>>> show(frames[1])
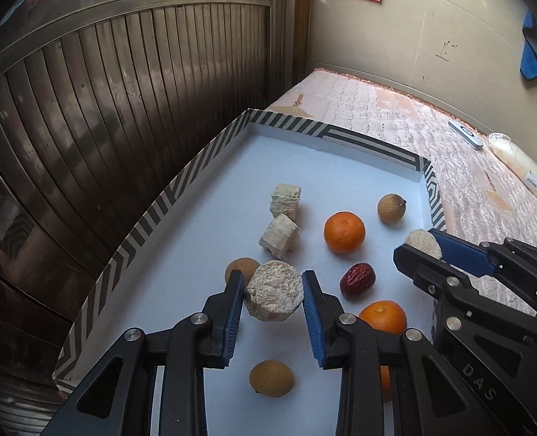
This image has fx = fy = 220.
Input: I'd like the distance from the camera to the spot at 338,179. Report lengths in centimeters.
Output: Maybe 21.9 cm.
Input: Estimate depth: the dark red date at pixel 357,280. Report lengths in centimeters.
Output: 13.6 cm, roughly.
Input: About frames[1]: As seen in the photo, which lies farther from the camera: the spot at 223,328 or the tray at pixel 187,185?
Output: The tray at pixel 187,185 is farther.
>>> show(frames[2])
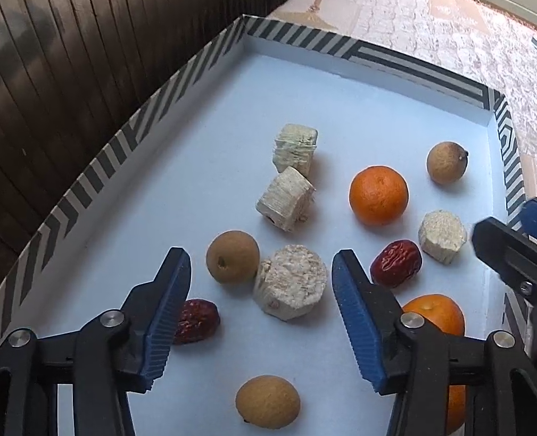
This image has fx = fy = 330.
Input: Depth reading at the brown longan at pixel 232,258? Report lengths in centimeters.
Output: About 14.0 cm.
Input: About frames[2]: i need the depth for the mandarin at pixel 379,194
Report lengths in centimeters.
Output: It's about 15.4 cm away.
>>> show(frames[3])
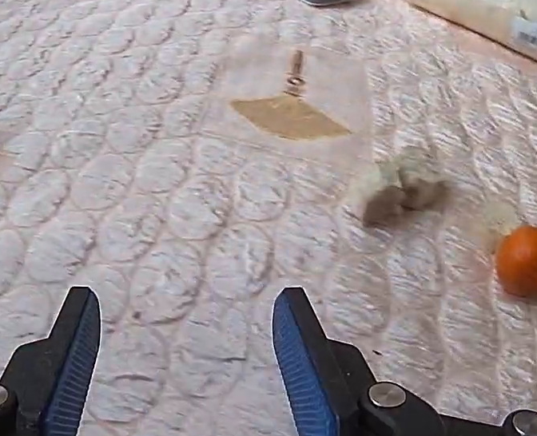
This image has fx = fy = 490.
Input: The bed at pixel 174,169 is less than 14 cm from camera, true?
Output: No
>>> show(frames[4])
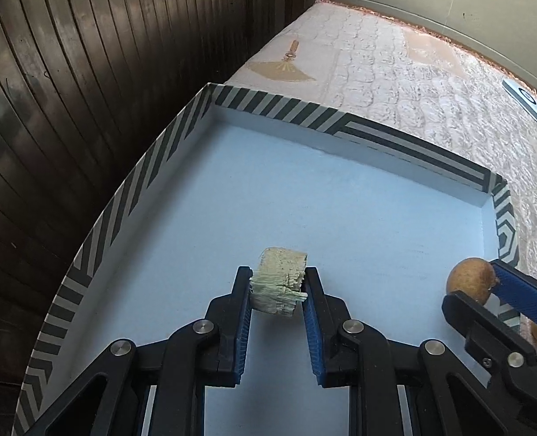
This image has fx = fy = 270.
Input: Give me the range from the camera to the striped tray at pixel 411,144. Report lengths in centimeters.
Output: Its depth is about 15.5 cm.
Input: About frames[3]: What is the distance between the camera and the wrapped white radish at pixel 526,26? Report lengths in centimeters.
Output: Around 36.0 cm.
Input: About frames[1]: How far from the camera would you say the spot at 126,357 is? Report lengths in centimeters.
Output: Looks like 5.1 cm.
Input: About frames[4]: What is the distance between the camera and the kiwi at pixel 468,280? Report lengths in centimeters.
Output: 9.8 cm or so.
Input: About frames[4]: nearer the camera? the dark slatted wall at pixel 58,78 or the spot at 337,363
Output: Pretty sure it's the spot at 337,363.
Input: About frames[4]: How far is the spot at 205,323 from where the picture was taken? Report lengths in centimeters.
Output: That's 8.0 cm.
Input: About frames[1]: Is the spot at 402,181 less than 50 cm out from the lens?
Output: Yes
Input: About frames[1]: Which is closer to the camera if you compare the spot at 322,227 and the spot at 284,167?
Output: Going with the spot at 322,227.
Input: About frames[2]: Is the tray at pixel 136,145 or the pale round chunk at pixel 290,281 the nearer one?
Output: The pale round chunk is the nearer one.
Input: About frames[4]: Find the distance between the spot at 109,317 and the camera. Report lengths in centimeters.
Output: Looks like 12.5 cm.
